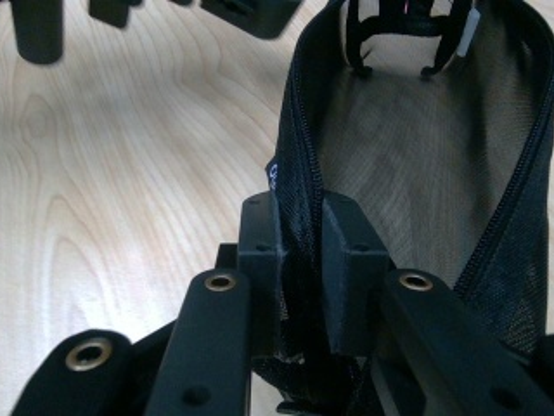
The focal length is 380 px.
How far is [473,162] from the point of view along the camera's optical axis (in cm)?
19.2

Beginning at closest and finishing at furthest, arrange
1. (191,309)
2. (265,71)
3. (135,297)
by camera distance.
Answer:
(191,309), (135,297), (265,71)

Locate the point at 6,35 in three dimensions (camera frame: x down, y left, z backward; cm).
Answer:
(-14.1, 22.2, -29.5)

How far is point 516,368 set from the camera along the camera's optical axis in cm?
5.2

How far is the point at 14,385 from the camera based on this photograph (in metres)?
0.143

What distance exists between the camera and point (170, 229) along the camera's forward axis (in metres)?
0.182

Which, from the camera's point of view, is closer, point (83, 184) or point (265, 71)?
point (83, 184)

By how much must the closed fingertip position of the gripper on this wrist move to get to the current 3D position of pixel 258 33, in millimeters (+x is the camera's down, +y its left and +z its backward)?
(-85, 12, -57)

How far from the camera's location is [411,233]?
17.7 centimetres

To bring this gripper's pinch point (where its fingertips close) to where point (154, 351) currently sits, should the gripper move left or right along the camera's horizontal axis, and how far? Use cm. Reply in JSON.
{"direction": "left", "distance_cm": 2.4}

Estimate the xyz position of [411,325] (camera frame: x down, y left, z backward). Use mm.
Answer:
(19, -21, -61)

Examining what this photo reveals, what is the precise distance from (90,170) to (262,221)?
0.155m

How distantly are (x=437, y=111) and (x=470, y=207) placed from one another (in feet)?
0.203

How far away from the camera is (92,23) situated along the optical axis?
0.977 ft

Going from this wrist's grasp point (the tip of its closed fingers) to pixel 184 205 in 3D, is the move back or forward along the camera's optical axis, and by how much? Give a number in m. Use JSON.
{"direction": "forward", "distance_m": 0.077}

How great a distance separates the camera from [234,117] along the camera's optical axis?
224 millimetres

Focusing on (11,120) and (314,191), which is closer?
(314,191)

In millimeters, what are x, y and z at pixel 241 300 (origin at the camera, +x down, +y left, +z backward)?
(16, 6, -67)

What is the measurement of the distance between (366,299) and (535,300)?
105 mm

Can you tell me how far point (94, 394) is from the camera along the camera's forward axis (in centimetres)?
4.8

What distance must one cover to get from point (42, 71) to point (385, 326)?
11.61 inches

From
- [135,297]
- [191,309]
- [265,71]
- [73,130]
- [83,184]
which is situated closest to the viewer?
[191,309]

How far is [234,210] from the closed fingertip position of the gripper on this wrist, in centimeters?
7.8

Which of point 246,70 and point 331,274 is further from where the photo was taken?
point 246,70

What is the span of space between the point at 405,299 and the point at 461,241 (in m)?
0.121

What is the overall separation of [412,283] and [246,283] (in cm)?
3.2

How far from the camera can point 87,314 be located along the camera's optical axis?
0.159 metres
